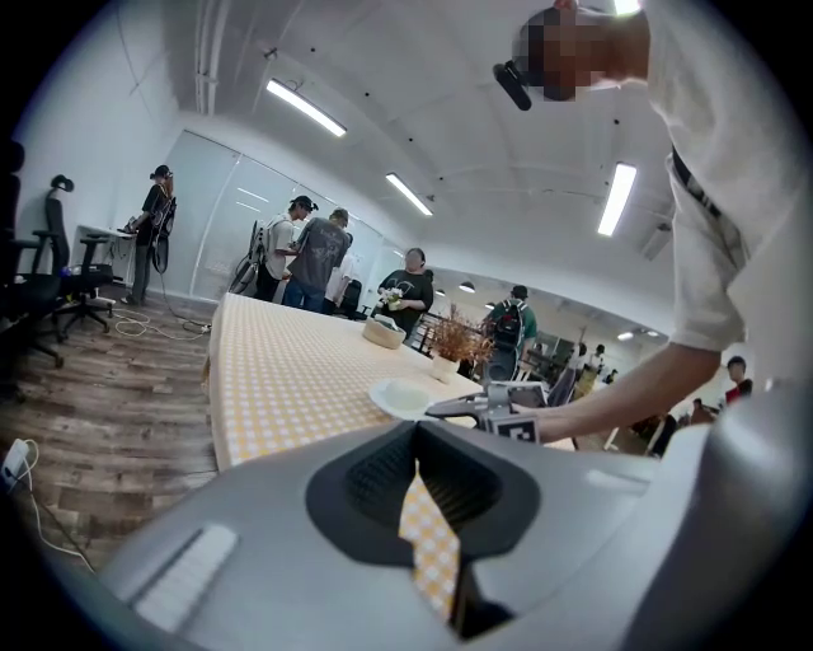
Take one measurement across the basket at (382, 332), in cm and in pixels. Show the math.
Actual size ~ 19.0 cm
Edges: (364, 323), (403, 339)
Size in the image = sqrt((403 - 364)**2 + (339 - 323)**2) = 42 px
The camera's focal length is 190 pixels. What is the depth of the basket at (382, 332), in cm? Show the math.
Depth = focal length * actual size / size in the image = 190 * 19.0 / 42 = 86.0 cm
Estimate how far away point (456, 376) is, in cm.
76.7
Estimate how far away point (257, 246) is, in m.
1.479
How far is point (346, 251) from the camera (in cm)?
176.4
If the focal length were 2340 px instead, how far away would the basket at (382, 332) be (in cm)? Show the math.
Depth = focal length * actual size / size in the image = 2340 * 19.0 / 42 = 1058.6 cm
